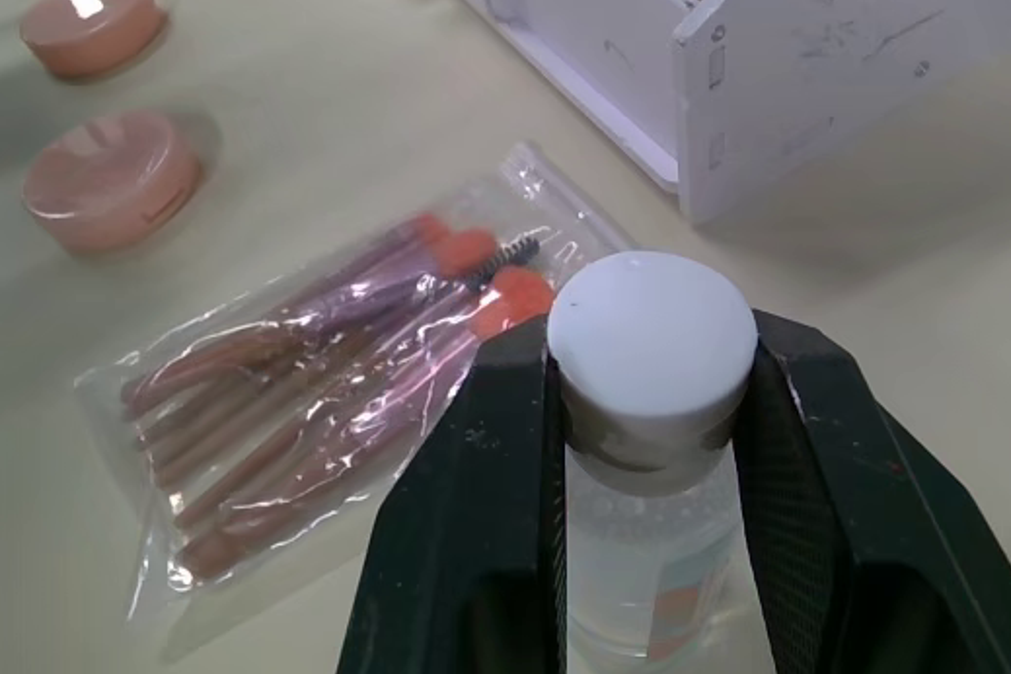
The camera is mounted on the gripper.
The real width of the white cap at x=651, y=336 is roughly 2.1 centimeters.
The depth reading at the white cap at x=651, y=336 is 8.2 centimeters.
